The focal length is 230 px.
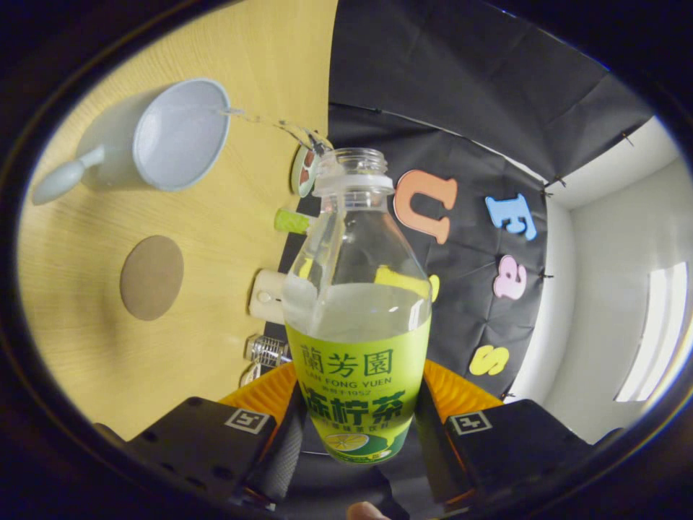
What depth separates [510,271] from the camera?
936 millimetres

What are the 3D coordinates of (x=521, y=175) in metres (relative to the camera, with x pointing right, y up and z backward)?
(1.033, 0.600, -1.002)

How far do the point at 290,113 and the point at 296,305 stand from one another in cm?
62.6

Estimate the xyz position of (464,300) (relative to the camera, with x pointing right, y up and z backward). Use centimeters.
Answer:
(50.5, -19.8, -89.6)

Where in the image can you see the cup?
(174,137)

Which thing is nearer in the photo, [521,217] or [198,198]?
[198,198]

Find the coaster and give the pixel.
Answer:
(151,277)

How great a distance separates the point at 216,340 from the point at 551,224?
1829 millimetres

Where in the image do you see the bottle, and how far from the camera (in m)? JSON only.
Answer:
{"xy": [358, 318], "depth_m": 0.075}

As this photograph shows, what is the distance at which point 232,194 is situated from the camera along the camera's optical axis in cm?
40.1

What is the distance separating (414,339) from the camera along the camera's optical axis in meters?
0.080

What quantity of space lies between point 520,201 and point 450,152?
526mm

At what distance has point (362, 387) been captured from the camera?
0.076 meters

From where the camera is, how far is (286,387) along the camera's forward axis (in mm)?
96

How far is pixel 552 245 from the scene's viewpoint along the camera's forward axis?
3.444ft

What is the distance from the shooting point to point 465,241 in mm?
916

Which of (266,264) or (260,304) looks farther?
(266,264)

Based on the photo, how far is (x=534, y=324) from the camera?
3.064 ft

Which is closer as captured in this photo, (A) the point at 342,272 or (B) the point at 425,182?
(A) the point at 342,272

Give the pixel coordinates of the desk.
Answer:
[112,361]

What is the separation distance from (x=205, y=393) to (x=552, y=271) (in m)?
1.802
